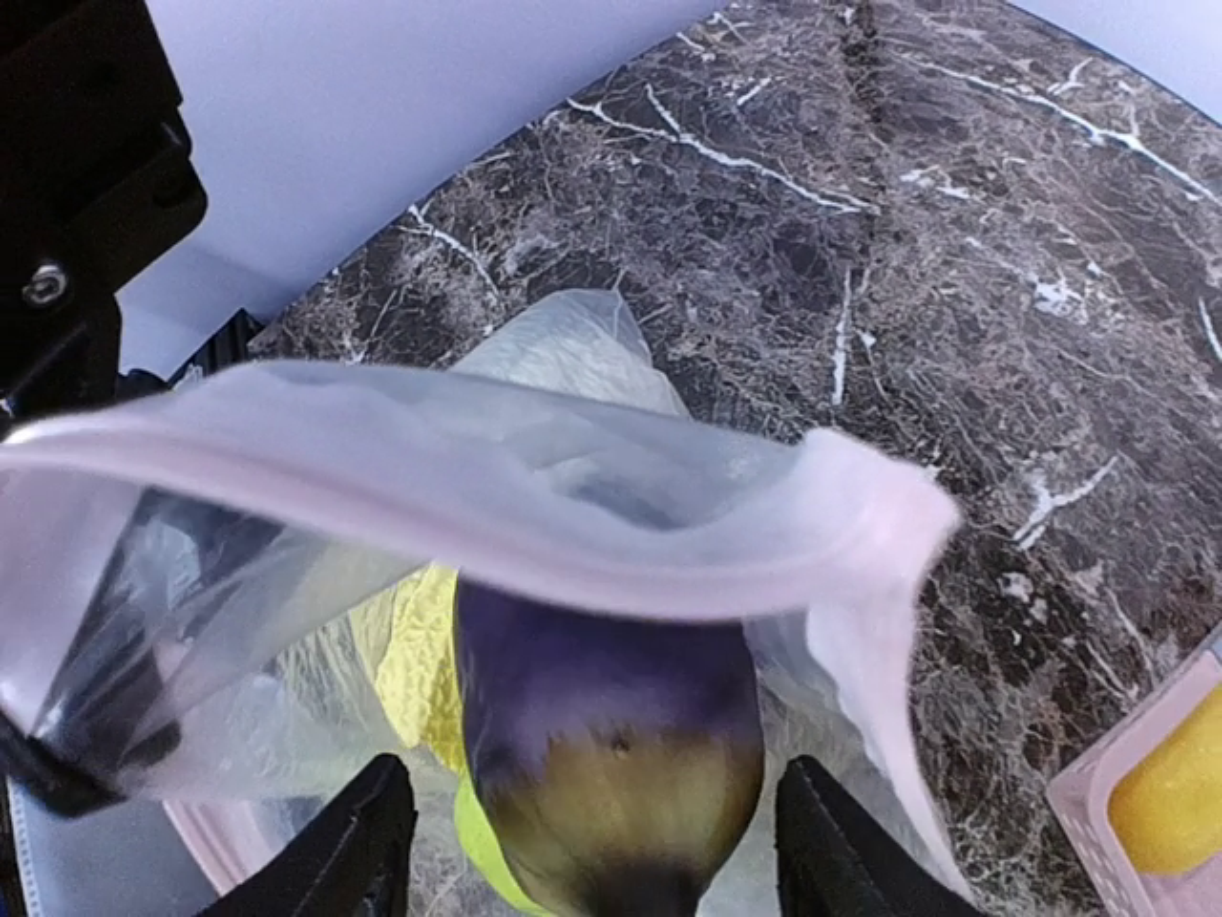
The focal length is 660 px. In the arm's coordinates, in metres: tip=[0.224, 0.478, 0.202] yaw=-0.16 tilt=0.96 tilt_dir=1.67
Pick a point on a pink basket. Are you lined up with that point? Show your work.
Pink basket: pixel (1066, 793)
Spot straight below the gripper: (595, 791)
Gap right in the image ≈ 0.135 m
Gap up in the image ≈ -0.030 m
Image right, in the arm's axes = (cos(yaw), sin(yaw)) = (cos(-0.16), sin(-0.16)) = (0.987, -0.159)
Image up, in the arm's axes = (-sin(yaw), cos(yaw)) = (0.159, 0.987)
Move = gap right × image right + gap up × image up = 0.135 × (0.987, -0.159) + (-0.030) × (0.159, 0.987) = (0.128, -0.051) m
New position = tip + move = (0.224, 0.478) + (0.128, -0.051) = (0.352, 0.427) m
Distance to move = √(0.128² + (-0.051)²) = 0.138 m
Lined up (within 0.02 m)? 0.138 ≥ 0.02, so no
